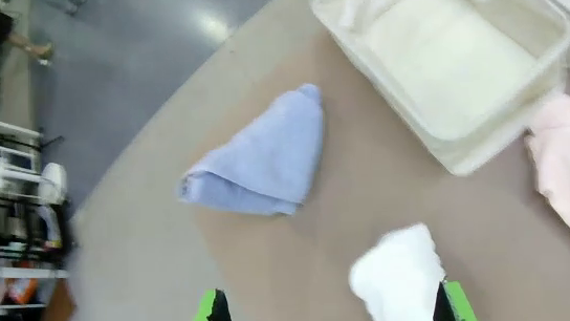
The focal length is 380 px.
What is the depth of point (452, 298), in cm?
12.2
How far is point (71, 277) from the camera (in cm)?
221.0
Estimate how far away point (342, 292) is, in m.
0.53
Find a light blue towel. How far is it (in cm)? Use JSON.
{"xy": [261, 174], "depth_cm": 48.5}
